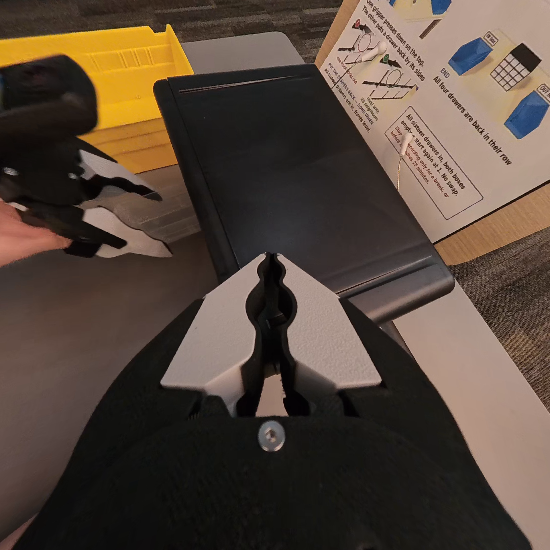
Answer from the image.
Input: Distance from pixel <492, 440> to pixel <215, 257>?
[a] 29.3 centimeters [b] 47.2 centimeters
Output: b
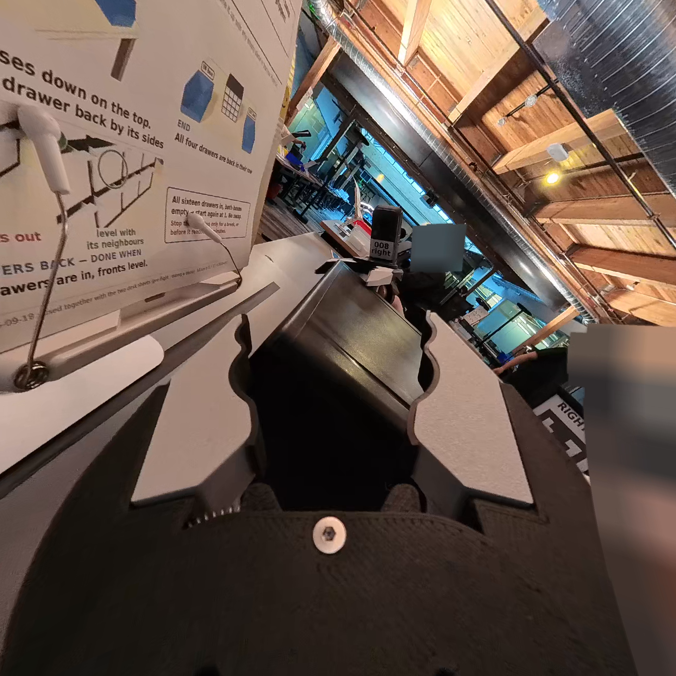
Input: Distance from pixel <208, 215> to pixel <435, 469>?
[a] 11.7 centimeters [b] 46.4 centimeters [c] 23.3 centimeters [d] 92.1 centimeters
Output: c
